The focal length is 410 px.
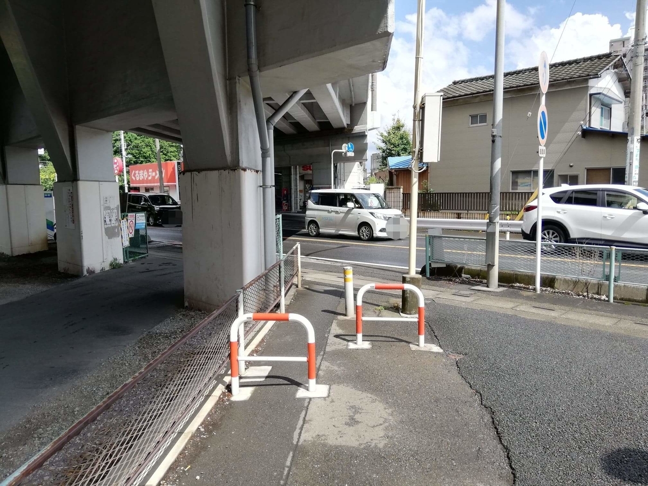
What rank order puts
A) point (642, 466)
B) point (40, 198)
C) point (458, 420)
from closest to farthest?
point (642, 466) → point (458, 420) → point (40, 198)

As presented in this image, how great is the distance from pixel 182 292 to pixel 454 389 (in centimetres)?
642

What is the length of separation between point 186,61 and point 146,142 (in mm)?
44343

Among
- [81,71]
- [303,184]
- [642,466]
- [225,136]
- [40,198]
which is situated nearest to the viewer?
[642,466]

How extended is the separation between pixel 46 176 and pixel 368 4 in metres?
47.2

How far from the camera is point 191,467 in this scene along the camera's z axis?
287 centimetres

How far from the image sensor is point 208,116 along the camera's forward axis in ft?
21.0

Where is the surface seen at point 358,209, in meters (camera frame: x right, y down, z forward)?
(1.30, -1.24, 15.22)

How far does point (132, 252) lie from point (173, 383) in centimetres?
987

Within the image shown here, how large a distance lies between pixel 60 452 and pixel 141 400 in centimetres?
96

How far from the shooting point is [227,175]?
652cm

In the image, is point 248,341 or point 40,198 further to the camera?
point 40,198

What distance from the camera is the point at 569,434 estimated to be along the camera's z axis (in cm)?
312

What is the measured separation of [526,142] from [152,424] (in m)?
20.4

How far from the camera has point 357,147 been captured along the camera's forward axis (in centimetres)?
2281

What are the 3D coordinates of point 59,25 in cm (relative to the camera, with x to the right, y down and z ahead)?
(-619, -510, 952)

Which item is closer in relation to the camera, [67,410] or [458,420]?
[458,420]

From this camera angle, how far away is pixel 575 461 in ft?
9.21

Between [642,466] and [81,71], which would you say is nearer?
[642,466]

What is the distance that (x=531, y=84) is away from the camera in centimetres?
1858

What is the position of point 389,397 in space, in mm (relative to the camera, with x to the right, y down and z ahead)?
(608, 1440, 3799)

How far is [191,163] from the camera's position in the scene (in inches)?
275

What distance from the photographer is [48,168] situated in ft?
150
